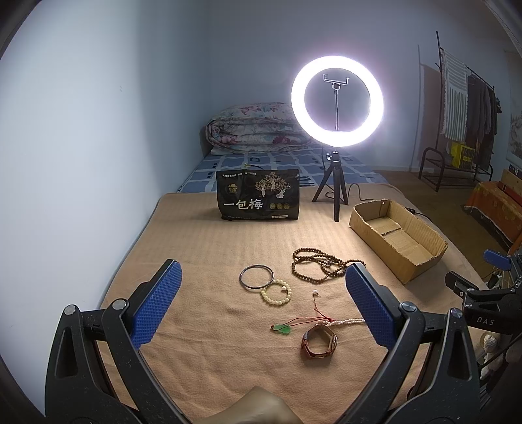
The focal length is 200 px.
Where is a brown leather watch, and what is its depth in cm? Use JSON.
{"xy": [319, 327], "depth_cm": 28.8}
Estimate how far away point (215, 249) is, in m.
0.485
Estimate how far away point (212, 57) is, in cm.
131.4
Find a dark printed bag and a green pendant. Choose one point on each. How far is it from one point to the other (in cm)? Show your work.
Dark printed bag: pixel (247, 195), depth ≈ 57.1 cm
Green pendant: pixel (283, 328), depth ≈ 29.6 cm
Gap across the image ≈ 25.3 cm
Depth gap = 57.1 − 29.6 = 27.5 cm
Total distance = √(gap across the image² + depth gap²) = √(25.3² + 27.5²) = 37.4 cm
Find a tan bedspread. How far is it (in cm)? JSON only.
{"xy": [214, 346], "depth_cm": 26.6}
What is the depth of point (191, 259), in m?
0.450
